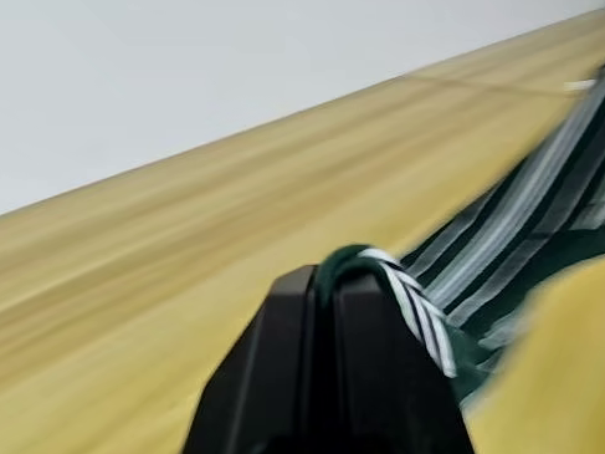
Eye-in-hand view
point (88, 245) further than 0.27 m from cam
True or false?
true
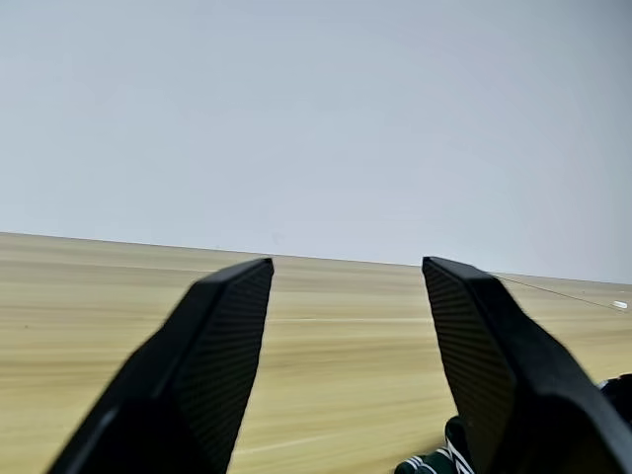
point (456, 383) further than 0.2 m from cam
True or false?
false
